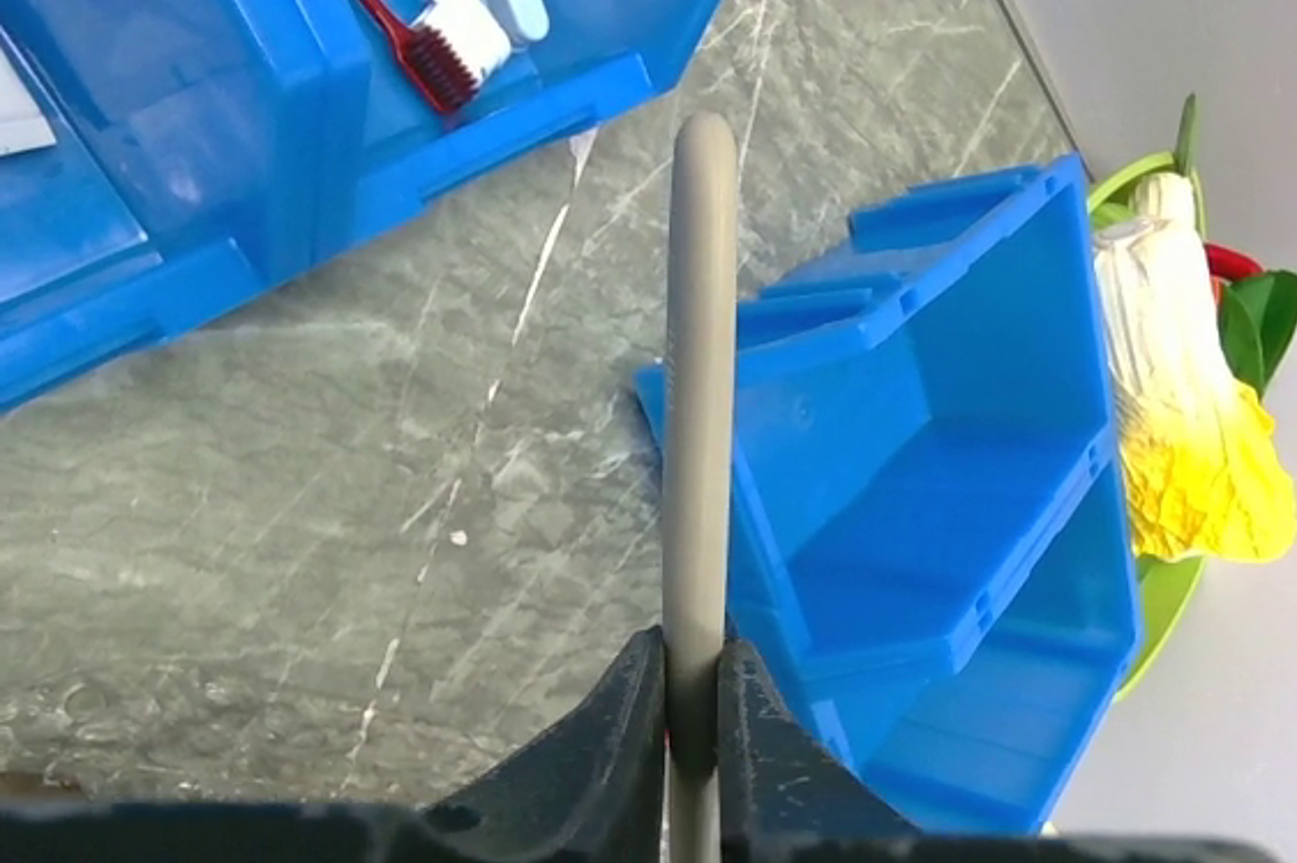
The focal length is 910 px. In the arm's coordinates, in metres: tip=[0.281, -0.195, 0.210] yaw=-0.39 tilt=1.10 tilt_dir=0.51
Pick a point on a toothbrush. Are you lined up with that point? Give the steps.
Toothbrush: at (453, 47)
Where the gripper would land if lowered straight down: (225, 561)
Gap right in the image ≈ 0.065 m
Gap up in the image ≈ 0.164 m
Image right, in the arm's axes = (cos(yaw), sin(yaw)) = (cos(-0.39), sin(-0.39)) = (0.925, -0.380)
Image up, in the arm's axes = (-sin(yaw), cos(yaw)) = (0.380, 0.925)
Move = gap right * image right + gap up * image up = 0.065 * (0.925, -0.380) + 0.164 * (0.380, 0.925) = (0.122, 0.127) m
Target = tip + move = (0.281, -0.195) + (0.122, 0.127) = (0.403, -0.068) m
Length of the move = sqrt(0.122^2 + 0.127^2) = 0.176 m
Lined up (within 0.02 m)? 0.176 >= 0.02, so no
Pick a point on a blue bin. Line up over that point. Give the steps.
Blue bin: at (935, 591)
Where the gripper would land if lowered straight down: (225, 561)
Gap right in the image ≈ 0.261 m
Gap up in the image ≈ -0.028 m
Image right, in the arm's axes = (cos(yaw), sin(yaw)) = (cos(-0.39), sin(-0.39)) = (0.925, -0.380)
Image up, in the arm's axes = (-sin(yaw), cos(yaw)) = (0.380, 0.925)
Move = gap right * image right + gap up * image up = 0.261 * (0.925, -0.380) + (-0.028) * (0.380, 0.925) = (0.231, -0.125) m
Target = tip + move = (0.281, -0.195) + (0.231, -0.125) = (0.512, -0.320) m
Length of the move = sqrt(0.231^2 + (-0.125)^2) = 0.263 m
Already lined up (within 0.02 m)? 0.263 >= 0.02, so no
